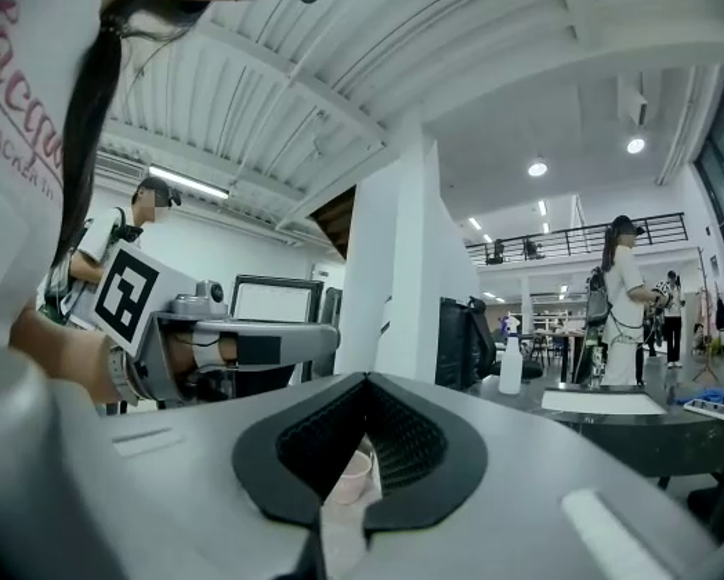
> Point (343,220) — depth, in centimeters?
310.5
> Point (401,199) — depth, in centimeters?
132.7
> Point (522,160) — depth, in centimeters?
404.3
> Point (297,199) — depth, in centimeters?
288.1
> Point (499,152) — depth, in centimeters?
406.0
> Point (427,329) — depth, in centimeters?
114.2
